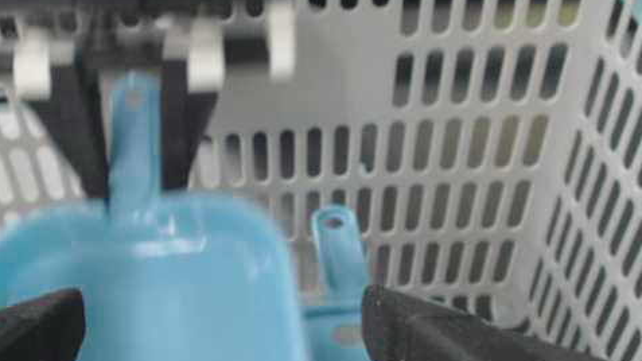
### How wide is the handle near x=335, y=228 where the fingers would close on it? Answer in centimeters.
2.2 cm.

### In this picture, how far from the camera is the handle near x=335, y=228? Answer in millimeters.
443 mm.

